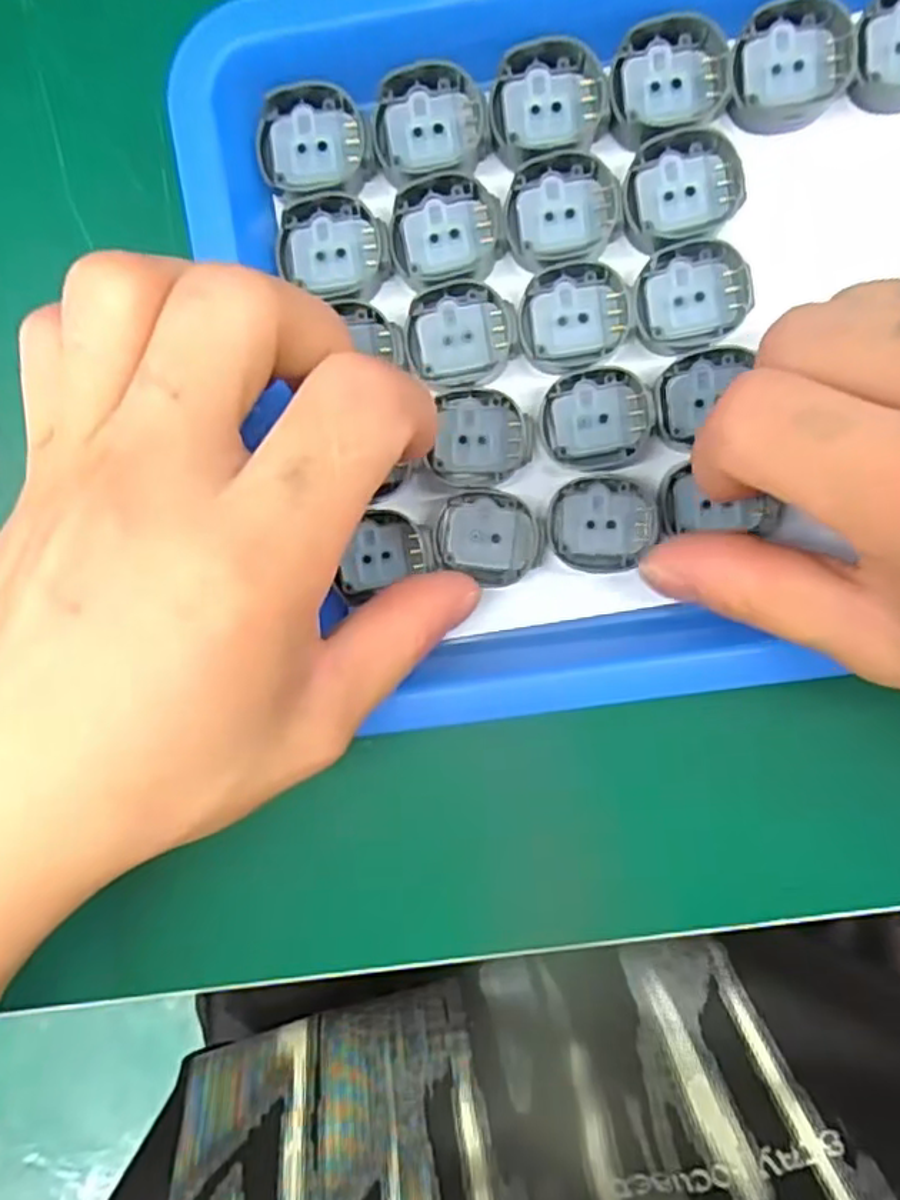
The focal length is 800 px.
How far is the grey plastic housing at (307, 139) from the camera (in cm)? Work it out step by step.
Endpoints: (307, 82), (307, 194)
Physical size ≈ 2.8 cm
Size in the image = 194 − 82 = 112 px
Distance from the camera = focal length × physical size ÷ size in the image = 800 × 2.8 ÷ 112 = 20.0 cm
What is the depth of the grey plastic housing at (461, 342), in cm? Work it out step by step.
Endpoints: (405, 337), (516, 336)
Physical size ≈ 2.8 cm
Size in the image = √((516 − 405)² + (337 − 336)²) = 111 px
Distance from the camera = focal length × physical size ÷ size in the image = 800 × 2.8 ÷ 111 = 20.2 cm
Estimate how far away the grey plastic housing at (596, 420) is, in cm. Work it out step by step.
Endpoints: (541, 422), (652, 422)
Physical size ≈ 2.9 cm
Size in the image = 652 − 541 = 111 px
Distance from the camera = focal length × physical size ÷ size in the image = 800 × 2.9 ÷ 111 = 20.9 cm
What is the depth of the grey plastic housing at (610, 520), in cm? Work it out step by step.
Endpoints: (548, 525), (658, 525)
Physical size ≈ 2.9 cm
Size in the image = 658 − 548 = 110 px
Distance from the camera = focal length × physical size ÷ size in the image = 800 × 2.9 ÷ 110 = 21.1 cm
